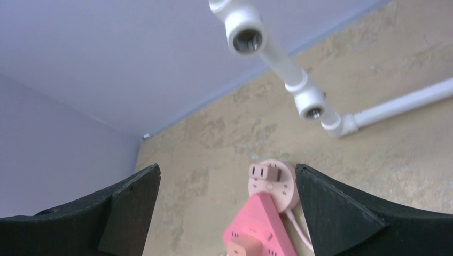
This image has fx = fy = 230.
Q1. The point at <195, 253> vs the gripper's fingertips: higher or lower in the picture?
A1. Lower.

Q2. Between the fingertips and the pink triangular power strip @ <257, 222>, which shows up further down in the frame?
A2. The pink triangular power strip @ <257, 222>.

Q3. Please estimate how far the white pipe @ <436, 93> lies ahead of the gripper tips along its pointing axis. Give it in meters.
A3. 0.188 meters.

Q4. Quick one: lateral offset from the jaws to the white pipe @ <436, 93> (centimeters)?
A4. 30.4 centimeters to the right.

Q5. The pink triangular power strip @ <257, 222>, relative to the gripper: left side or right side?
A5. Right.

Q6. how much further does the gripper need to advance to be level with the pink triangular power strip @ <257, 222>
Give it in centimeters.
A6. 7.6 centimeters.

